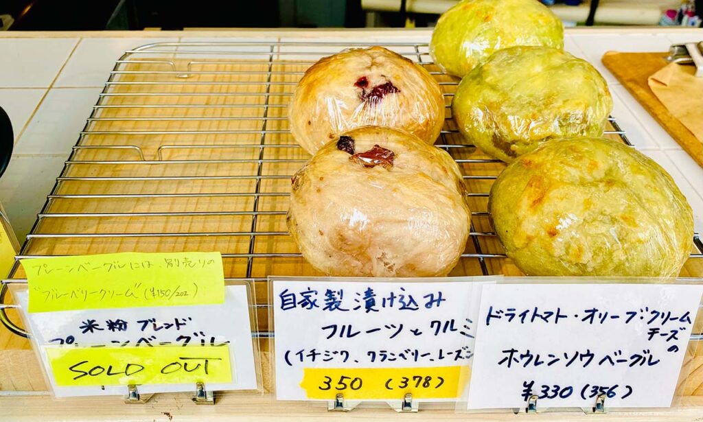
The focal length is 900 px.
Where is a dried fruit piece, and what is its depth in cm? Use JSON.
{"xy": [375, 157], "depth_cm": 43.7}
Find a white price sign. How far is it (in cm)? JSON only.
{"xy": [146, 344], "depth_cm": 40.2}
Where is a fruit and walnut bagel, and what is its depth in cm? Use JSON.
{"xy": [379, 206], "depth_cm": 41.5}
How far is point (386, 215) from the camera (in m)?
0.41
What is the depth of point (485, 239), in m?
0.49
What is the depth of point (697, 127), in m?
0.60
